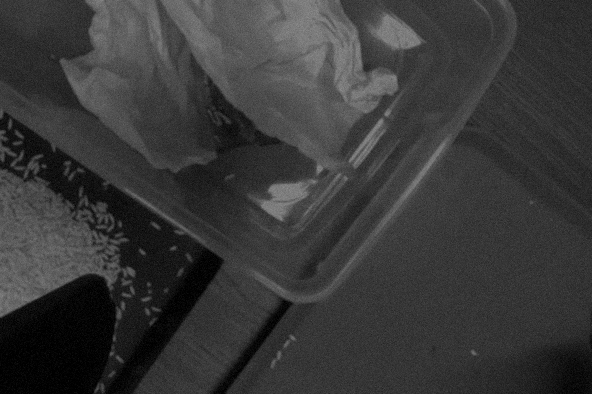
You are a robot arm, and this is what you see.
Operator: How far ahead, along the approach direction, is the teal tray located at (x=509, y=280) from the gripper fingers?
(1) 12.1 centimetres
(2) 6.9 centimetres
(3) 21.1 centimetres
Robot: (3)
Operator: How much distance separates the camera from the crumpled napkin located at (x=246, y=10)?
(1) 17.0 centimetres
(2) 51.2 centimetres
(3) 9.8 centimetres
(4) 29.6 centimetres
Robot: (4)
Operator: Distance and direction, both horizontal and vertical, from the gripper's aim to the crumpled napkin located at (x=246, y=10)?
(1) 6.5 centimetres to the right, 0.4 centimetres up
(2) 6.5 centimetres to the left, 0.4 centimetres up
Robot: (2)
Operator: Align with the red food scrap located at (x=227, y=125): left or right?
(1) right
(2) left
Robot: (2)
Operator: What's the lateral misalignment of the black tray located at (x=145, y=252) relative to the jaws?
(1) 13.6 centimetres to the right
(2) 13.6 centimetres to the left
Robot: (2)
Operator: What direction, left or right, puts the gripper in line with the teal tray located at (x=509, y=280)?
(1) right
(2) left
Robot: (1)
